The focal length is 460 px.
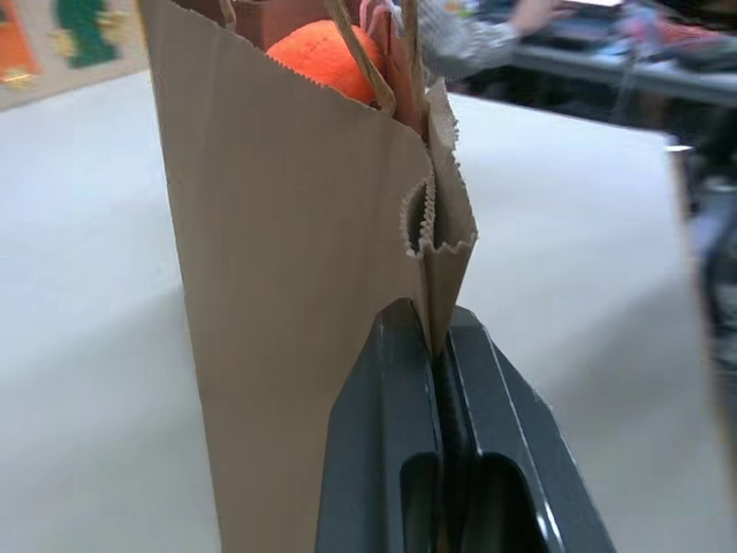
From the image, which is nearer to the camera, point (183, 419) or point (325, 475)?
point (325, 475)

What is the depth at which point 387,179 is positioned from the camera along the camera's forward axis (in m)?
0.09

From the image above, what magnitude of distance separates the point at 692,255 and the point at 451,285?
1.274ft

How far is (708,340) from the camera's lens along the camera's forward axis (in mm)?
281

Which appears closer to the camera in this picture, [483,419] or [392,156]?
[483,419]

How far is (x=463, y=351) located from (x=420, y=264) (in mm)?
15

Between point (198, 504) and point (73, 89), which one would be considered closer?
point (198, 504)

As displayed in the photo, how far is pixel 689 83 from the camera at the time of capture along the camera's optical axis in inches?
33.59

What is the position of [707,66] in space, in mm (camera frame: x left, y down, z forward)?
(-661, -412, 854)

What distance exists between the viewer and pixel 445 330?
7.2 cm

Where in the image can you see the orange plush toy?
(324,52)

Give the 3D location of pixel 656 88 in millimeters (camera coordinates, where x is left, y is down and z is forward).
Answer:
(-579, -380, 880)

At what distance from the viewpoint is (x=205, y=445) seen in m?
0.20

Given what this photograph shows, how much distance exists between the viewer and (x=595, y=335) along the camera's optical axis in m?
0.28

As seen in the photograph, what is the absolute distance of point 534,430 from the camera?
0.200ft

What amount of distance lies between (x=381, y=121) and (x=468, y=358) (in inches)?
2.01

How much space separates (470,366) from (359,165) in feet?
0.16

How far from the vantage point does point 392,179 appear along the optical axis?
0.09m
